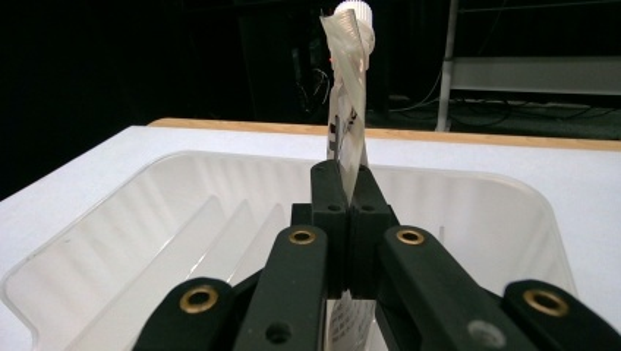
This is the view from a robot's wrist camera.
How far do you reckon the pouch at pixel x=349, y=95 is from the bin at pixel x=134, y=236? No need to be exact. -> 18cm.
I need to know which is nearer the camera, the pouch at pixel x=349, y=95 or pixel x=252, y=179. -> The pouch at pixel x=349, y=95.
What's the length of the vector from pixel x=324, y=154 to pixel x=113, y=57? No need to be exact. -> 113cm.
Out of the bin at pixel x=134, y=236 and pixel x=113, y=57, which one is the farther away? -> Pixel x=113, y=57.
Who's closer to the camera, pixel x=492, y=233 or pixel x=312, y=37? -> Pixel x=492, y=233.
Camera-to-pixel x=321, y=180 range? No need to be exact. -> 10cm.
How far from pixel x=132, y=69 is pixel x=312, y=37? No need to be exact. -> 101cm.
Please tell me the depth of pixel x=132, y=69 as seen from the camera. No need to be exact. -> 119cm.
